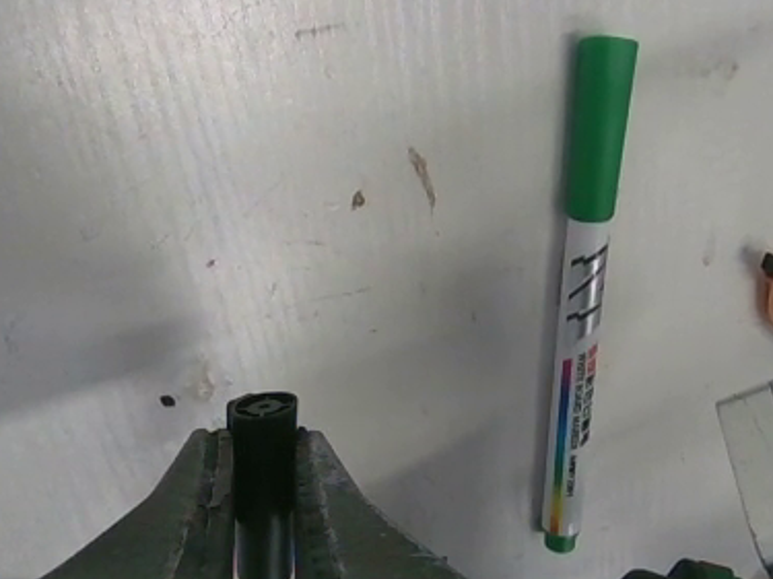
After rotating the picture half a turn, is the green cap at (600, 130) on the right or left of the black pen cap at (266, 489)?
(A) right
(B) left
(B)
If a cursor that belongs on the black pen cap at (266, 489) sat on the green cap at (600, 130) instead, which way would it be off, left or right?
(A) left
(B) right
(B)
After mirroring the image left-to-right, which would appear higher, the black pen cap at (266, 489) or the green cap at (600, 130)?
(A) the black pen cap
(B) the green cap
(B)
